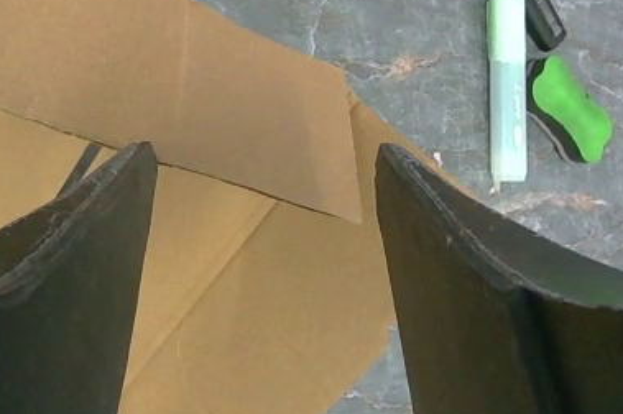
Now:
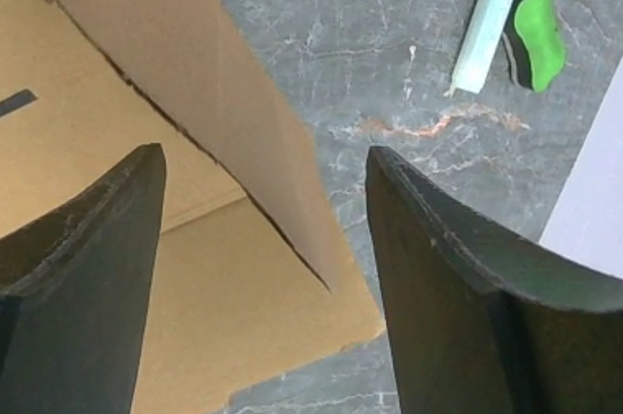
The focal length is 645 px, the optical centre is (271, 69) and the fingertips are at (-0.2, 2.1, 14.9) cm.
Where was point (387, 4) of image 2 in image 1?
[393, 120]
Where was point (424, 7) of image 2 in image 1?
[435, 112]
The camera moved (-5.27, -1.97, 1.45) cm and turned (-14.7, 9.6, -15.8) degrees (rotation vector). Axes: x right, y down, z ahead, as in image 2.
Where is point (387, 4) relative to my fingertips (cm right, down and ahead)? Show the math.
Same point in image 1: (393, 120)
Lens distortion: small
With the camera's turn undone = (393, 120) rotated by (14.7, -9.6, 15.8) degrees = (289, -28)
Shift in x = 289 - 387 = -98 px
Pixels from centre = 289 - 271 = 18 px
Depth = (focal length × move right - pixels from centre × move ahead) / shift = (645 × (-5.27) - 18 × 1.45) / (-98) = (-3399.15 - 26.1) / (-98) = -3425.25 / (-98) = 35.0 cm
Right of the camera = (x - centre x) × depth / focal length = (387 - 271) × 35.0 / 645 = 6.3 cm
Down from the camera = (y - centre y) × depth / focal length = (4 - 69) × 35.0 / 645 = -3.5 cm
Offset = (right, down, depth) - fingertips = (6.3, -3.5, 35.0) - (-0.2, 2.1, 14.9) = (6.5, -5.6, 20.1) cm
Would the fingertips close on that exact spot? no
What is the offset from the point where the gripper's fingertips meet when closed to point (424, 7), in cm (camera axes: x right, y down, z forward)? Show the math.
Same point in image 1: (435, 112)
Lens distortion: small
With the camera's turn undone = (435, 112) rotated by (14.7, -9.6, 15.8) degrees = (330, -24)
Shift in x = 330 - 424 = -94 px
Pixels from centre = 330 - 271 = 59 px
Depth = (focal length × move right - pixels from centre × move ahead) / shift = (645 × (-5.27) - 59 × 1.45) / (-94) = (-3399.15 - 85.55) / (-94) = -3484.7 / (-94) = 37.1 cm
Right of the camera = (x - centre x) × depth / focal length = (424 - 271) × 37.1 / 645 = 8.8 cm
Down from the camera = (y - centre y) × depth / focal length = (7 - 69) × 37.1 / 645 = -3.6 cm
Offset = (right, down, depth) - fingertips = (8.8, -3.6, 37.1) - (-0.2, 2.1, 14.9) = (9.0, -5.7, 22.2) cm
Would the fingertips close on that exact spot? no
